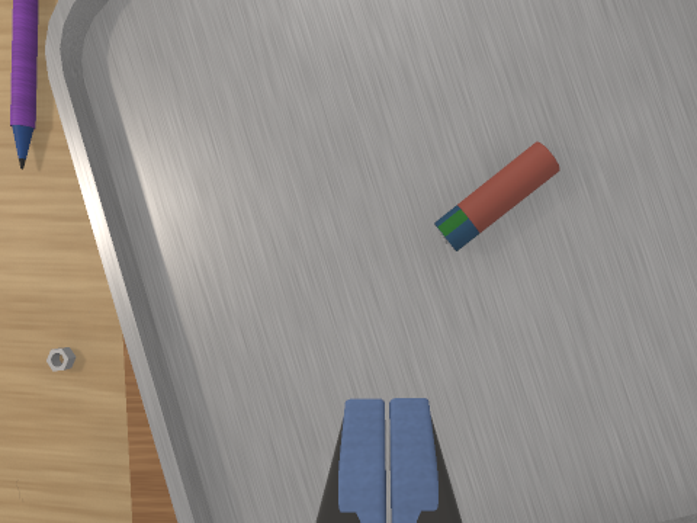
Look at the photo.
### At what distance from the camera does the pen at (23, 74) appear? Roughly is fine.
Maybe 25 cm.

### From where the camera is, is the nut at (55, 359) the more distant one compared to the battery at (497, 196)? Return a boolean.
true

### Which of the two, pixel (169, 346) or the tray at (522, 339), is further from the camera?
Pixel (169, 346) lies farther out.

### What is the true 3D distance from the tray at (522, 339) to the pen at (23, 74)? Roughly is fine.
It comes to 25 cm.

